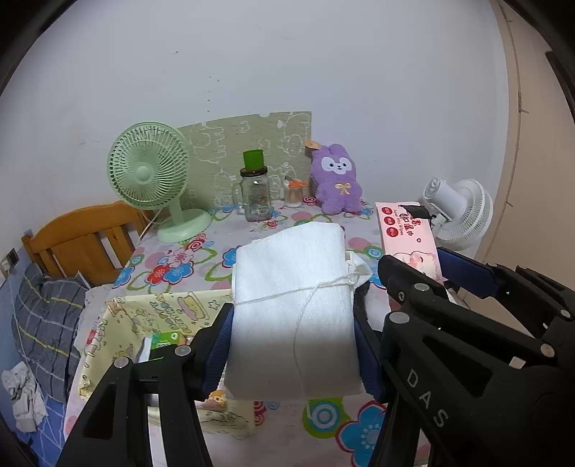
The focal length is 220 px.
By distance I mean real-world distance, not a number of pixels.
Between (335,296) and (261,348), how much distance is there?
41 mm

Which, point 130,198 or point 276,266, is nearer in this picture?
point 276,266

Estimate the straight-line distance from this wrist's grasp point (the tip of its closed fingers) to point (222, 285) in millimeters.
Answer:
300

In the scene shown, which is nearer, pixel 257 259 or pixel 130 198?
pixel 257 259

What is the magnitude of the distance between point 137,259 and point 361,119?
78.7 centimetres

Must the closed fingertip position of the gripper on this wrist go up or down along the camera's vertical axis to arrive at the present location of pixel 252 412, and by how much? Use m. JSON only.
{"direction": "down", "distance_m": 0.135}

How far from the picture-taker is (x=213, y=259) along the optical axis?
47.2cm

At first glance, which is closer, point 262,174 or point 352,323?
point 352,323

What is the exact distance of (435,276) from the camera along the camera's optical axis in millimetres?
121

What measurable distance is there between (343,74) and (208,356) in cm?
75.5

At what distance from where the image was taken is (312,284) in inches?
3.95

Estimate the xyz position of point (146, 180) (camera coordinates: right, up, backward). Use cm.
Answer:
(-31.5, 15.4, -39.3)

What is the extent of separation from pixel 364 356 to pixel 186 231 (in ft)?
1.89

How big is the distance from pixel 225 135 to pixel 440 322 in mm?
682

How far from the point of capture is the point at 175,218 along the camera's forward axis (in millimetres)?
569

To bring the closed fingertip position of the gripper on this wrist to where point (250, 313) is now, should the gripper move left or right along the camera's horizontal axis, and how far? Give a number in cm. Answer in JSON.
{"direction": "left", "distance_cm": 1.9}

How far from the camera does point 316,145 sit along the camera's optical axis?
0.62 m

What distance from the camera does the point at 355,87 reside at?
53.4cm

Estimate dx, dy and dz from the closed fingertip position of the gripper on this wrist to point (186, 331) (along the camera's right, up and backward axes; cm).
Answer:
(-14.6, -7.9, -14.5)

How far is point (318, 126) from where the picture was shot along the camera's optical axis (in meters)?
0.60

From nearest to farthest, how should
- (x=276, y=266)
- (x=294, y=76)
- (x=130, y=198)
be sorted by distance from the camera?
(x=276, y=266) < (x=130, y=198) < (x=294, y=76)

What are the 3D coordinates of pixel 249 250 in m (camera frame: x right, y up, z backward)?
(-0.022, 0.000, -0.122)

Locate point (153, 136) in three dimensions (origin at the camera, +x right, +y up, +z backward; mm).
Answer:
(-288, 242, -355)

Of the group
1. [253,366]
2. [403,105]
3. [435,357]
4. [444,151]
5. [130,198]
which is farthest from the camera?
[444,151]

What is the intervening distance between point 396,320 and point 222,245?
0.49 metres

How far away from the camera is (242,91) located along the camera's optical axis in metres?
0.51

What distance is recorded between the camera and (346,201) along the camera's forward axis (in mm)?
593
